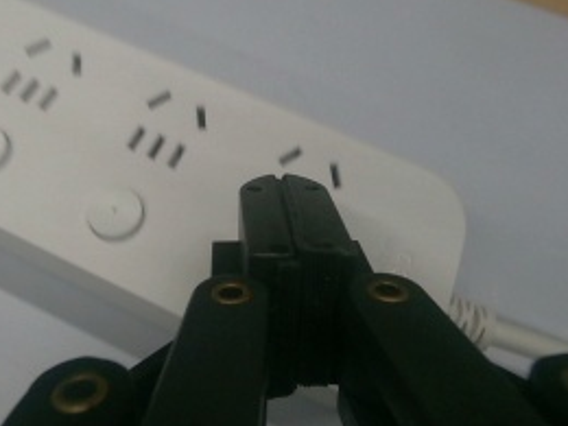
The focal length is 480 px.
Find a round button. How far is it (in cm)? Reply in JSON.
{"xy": [116, 210], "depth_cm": 12.2}
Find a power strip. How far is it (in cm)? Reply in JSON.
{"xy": [62, 138], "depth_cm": 13.0}
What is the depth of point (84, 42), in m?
0.144
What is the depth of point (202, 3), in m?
0.197
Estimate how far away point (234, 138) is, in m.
0.133
